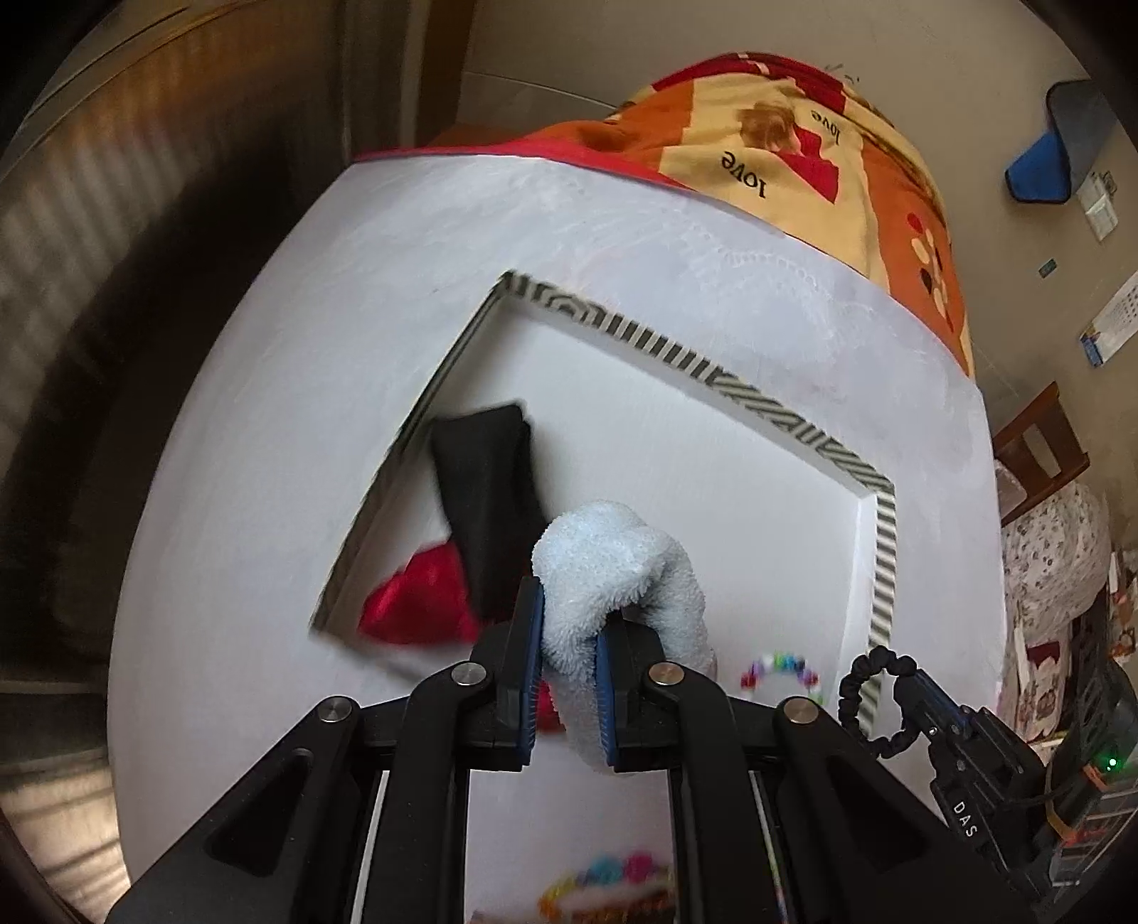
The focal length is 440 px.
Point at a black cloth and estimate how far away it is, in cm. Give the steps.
Pixel: (484, 466)
Opposite edges: (449, 524), (540, 505)
Span in pixels = sqrt((540 - 449)**2 + (524 - 505)**2) = 93 px
True span ~ 4.4 cm
Distance from the camera = focal length * true span / span in pixels = 440 * 4.4 / 93 = 20.8 cm
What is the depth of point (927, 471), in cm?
34.9
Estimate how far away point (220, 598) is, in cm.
16.9
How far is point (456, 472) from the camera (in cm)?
20.0
